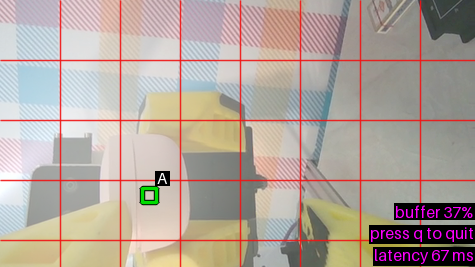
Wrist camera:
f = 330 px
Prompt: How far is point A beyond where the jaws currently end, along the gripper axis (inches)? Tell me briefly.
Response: 0.2 inches from the fingertips.

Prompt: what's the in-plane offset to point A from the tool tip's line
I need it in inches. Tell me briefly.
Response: 0.7 inches left and 0.1 inches up, then it's aligned.

